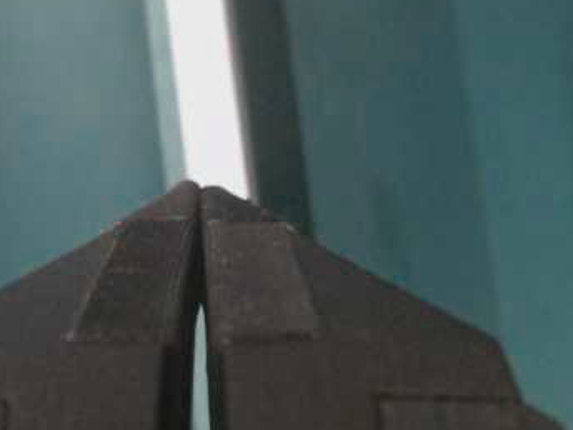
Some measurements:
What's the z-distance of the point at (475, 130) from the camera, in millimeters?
around 319 millimetres
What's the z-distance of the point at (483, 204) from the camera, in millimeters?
around 318 millimetres
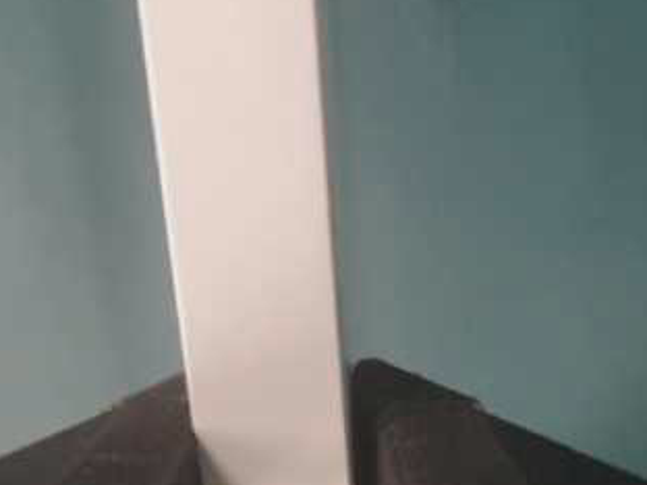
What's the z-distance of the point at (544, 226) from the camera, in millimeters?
around 482 millimetres
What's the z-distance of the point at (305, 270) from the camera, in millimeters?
around 119 millimetres
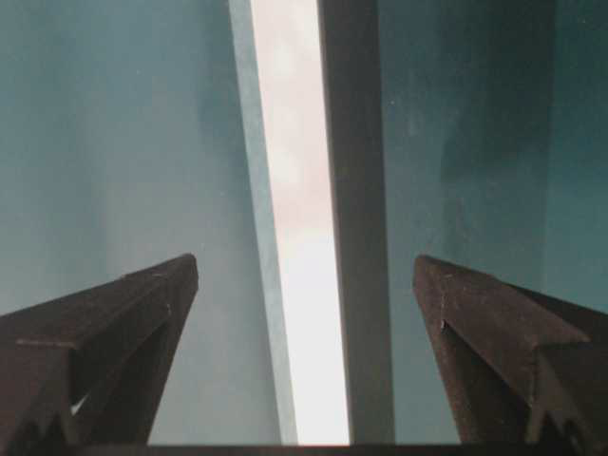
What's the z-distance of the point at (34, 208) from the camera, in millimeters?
around 204 millimetres
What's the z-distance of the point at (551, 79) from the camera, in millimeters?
around 177 millimetres
